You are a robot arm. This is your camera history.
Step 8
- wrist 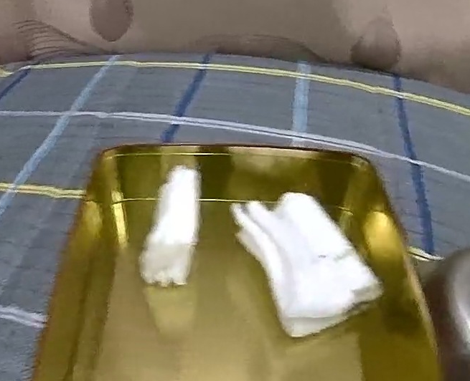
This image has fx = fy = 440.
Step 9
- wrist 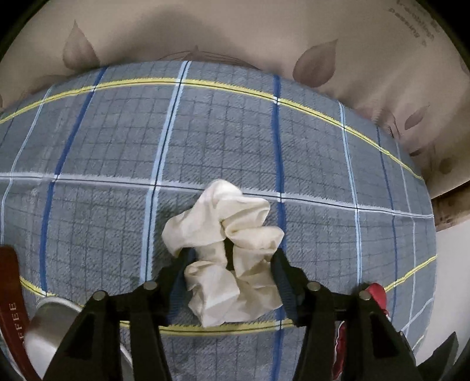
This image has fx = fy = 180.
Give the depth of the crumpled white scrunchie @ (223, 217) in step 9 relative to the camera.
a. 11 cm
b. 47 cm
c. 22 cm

a. 11 cm

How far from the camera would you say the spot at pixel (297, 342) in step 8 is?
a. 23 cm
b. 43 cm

a. 23 cm

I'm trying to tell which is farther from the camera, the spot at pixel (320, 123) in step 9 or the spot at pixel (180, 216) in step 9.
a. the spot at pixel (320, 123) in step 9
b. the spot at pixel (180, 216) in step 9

a. the spot at pixel (320, 123) in step 9

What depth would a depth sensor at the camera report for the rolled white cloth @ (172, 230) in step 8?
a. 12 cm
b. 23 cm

b. 23 cm

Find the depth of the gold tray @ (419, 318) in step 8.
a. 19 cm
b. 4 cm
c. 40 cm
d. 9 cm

a. 19 cm

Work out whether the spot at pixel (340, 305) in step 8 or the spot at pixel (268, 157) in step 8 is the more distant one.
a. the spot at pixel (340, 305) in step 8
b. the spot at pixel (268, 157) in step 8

b. the spot at pixel (268, 157) in step 8

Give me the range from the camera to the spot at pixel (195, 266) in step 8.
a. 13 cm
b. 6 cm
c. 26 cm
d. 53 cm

c. 26 cm

